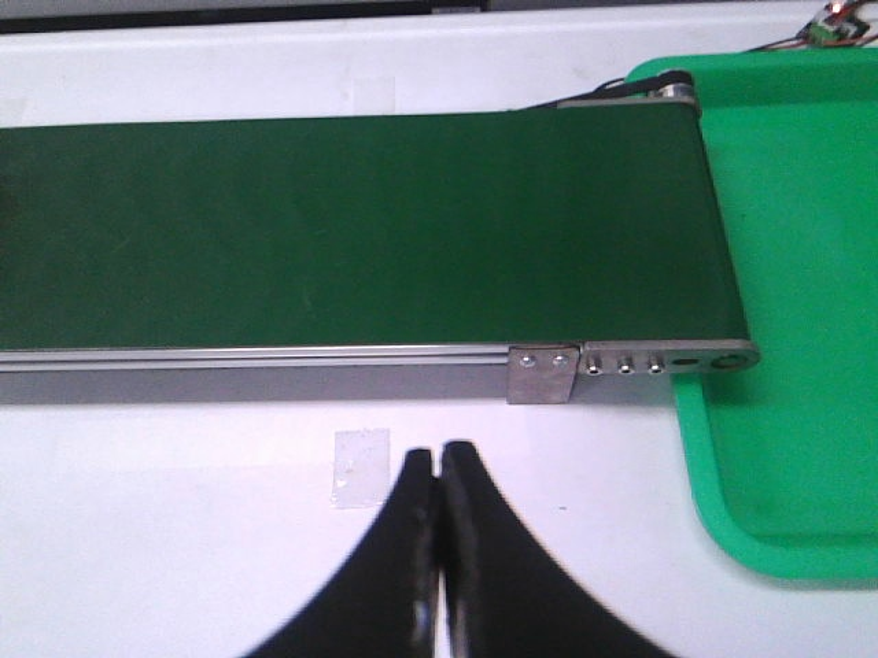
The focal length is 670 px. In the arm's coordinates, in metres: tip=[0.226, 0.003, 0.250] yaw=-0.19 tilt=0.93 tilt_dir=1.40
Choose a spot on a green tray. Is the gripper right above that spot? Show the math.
Green tray: pixel (782, 432)
Going straight down, the gripper lands at: (465, 656)
Error right in the picture ≈ 0.168 m
Error up in the picture ≈ 0.101 m
Picture right, in the arm's axes = (cos(yaw), sin(yaw)) = (cos(-0.19), sin(-0.19)) = (0.982, -0.189)
Picture up, in the arm's axes = (-sin(yaw), cos(yaw)) = (0.189, 0.982)
Move = error right × picture right + error up × picture up = 0.168 × (0.982, -0.189) + 0.101 × (0.189, 0.982) = (0.184, 0.067) m
Target = tip + move = (0.226, 0.003) + (0.184, 0.067) = (0.410, 0.070) m
Length of the move = √(0.184² + 0.067²) = 0.196 m
Lined up (within 0.02 m)? 0.196 ≥ 0.02, so no
